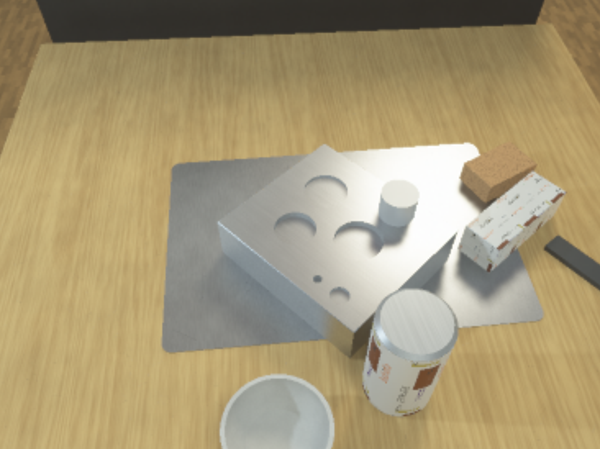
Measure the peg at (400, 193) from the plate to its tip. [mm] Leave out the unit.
30
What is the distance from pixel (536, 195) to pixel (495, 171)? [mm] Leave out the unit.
62
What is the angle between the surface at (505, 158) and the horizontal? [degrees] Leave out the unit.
0
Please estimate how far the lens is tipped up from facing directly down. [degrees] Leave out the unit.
39
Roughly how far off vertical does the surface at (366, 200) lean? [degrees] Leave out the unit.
90
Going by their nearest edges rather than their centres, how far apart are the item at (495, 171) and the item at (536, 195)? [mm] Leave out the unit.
13
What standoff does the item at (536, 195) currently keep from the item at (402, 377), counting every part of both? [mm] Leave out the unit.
138
